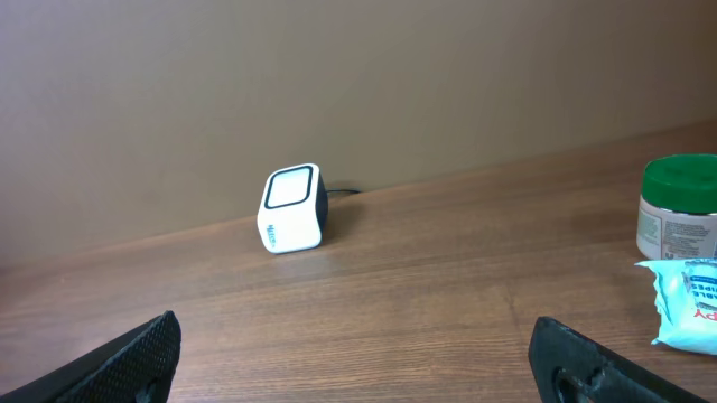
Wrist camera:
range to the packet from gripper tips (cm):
29.3
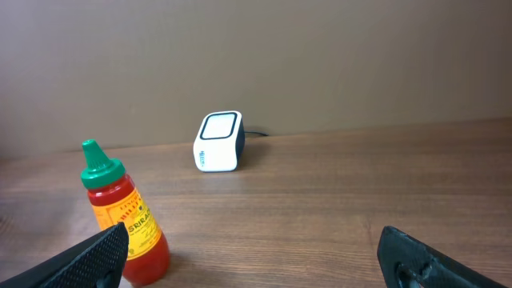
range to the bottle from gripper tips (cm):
22.0
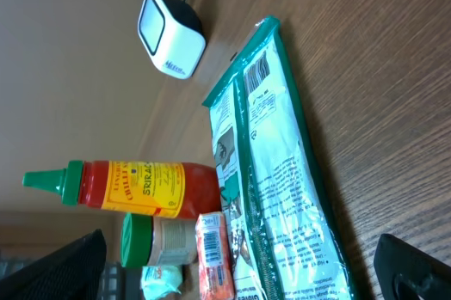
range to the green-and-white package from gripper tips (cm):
10.4
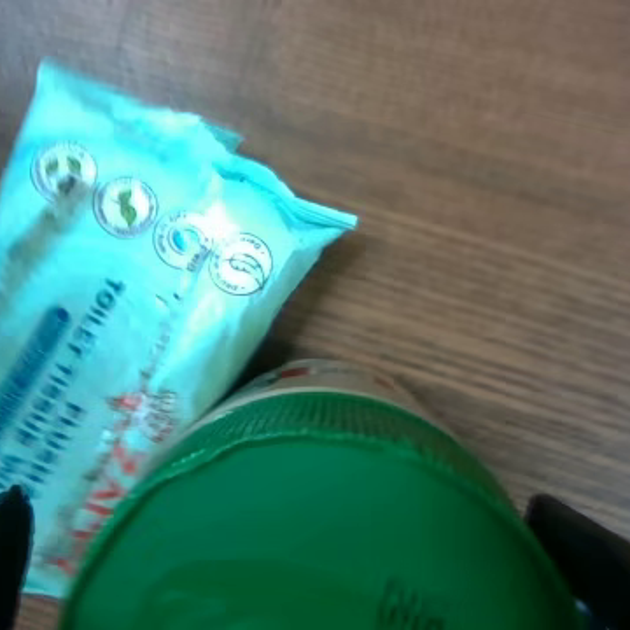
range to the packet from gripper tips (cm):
6.6
